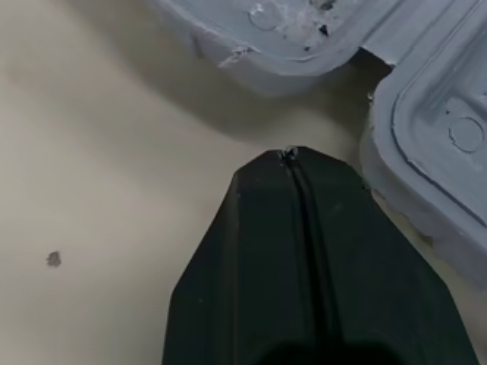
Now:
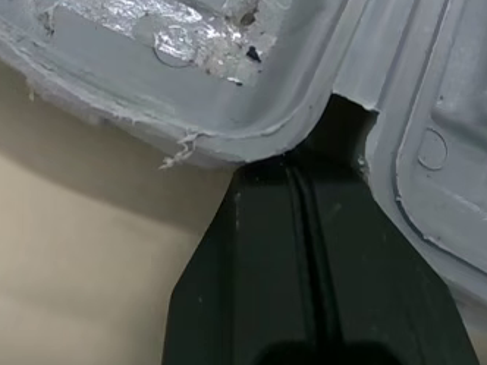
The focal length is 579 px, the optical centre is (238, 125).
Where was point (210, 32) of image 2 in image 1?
moved
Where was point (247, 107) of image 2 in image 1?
moved
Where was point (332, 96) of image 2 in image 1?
moved
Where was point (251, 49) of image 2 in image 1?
moved
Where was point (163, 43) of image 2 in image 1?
moved
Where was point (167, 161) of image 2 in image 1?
moved
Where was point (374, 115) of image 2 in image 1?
moved
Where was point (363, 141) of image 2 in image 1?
moved
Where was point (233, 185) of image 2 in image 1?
on the gripper
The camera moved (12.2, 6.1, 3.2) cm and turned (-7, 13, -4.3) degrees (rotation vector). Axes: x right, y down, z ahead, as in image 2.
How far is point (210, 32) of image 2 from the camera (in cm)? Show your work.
Same point in image 1: it moved, so can't triangulate
Estimated depth ≈ 10.0 cm
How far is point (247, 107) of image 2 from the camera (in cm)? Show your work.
Same point in image 1: it moved, so can't triangulate
Estimated depth ≈ 9.4 cm
